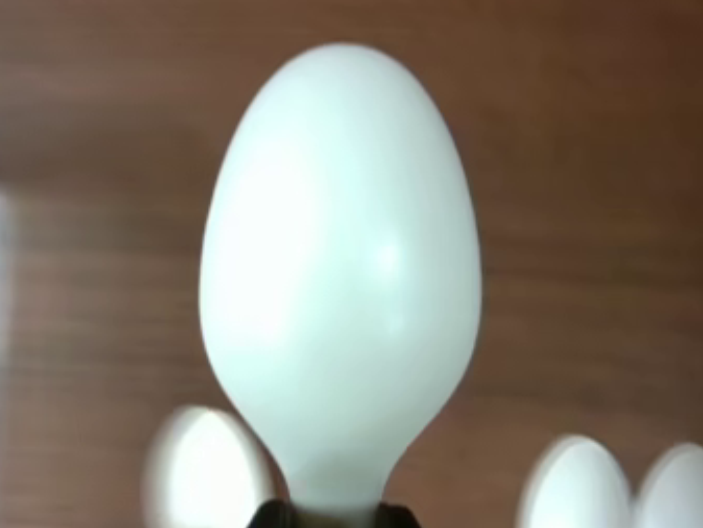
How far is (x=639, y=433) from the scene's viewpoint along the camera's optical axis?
0.741 feet

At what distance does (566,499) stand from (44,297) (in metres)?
0.192

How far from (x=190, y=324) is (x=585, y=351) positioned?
135 mm

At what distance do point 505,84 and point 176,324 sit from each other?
5.49 inches

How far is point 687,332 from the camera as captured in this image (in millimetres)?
226

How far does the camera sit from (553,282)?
0.229 meters

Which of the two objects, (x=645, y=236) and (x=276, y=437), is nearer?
(x=276, y=437)

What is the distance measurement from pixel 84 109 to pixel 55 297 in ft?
0.221

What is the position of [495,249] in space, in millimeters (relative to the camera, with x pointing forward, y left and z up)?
(230, -48, 5)

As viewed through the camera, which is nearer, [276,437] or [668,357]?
[276,437]

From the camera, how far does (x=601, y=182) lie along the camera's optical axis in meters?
0.229

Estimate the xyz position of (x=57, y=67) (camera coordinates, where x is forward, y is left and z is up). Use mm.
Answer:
(239, 104, 69)

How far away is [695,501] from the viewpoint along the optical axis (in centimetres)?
22.2

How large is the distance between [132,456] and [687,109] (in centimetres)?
22.3

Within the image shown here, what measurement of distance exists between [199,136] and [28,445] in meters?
0.126

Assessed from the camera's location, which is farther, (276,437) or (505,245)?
(505,245)

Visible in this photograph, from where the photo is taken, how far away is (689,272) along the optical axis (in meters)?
0.227

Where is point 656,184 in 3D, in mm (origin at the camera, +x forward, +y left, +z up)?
(228, -101, 26)

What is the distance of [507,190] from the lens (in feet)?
0.755

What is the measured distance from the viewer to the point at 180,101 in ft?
0.775

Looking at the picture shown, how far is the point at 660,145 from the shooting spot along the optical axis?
0.748 ft
